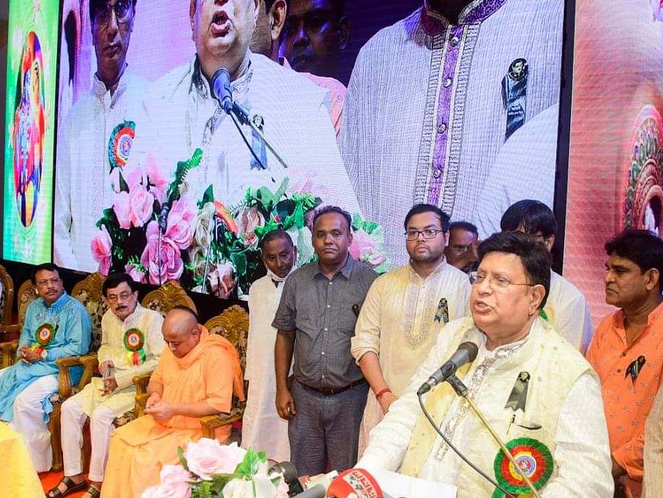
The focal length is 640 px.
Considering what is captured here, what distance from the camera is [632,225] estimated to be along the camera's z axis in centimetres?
280

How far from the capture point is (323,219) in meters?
3.18

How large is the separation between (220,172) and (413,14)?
186 cm

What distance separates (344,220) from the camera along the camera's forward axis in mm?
3173

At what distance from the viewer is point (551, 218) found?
2.92 metres

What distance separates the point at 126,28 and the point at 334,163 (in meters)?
2.79

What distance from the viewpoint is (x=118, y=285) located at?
4.21m

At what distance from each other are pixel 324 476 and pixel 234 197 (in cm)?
329

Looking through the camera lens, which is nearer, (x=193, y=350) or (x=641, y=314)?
(x=641, y=314)

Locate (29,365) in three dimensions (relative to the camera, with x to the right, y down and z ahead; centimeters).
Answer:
(-208, 80, 450)

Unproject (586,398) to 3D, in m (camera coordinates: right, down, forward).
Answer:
(0.64, 0.37, 1.56)

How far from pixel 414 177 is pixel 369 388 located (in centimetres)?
119

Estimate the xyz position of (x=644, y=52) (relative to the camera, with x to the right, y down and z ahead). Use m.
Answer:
(1.38, -0.86, 2.76)

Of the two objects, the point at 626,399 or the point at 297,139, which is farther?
the point at 297,139

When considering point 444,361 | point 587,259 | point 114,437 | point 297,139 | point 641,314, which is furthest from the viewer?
point 297,139

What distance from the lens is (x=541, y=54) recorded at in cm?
308

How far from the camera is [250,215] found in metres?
4.49

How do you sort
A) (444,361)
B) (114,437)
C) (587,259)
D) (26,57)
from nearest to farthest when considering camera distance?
1. (444,361)
2. (587,259)
3. (114,437)
4. (26,57)

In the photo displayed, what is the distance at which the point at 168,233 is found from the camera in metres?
5.16

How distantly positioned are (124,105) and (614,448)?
4.88m

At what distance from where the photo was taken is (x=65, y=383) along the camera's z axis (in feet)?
14.2

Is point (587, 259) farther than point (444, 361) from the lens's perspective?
Yes

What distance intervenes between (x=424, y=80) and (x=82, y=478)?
316 cm
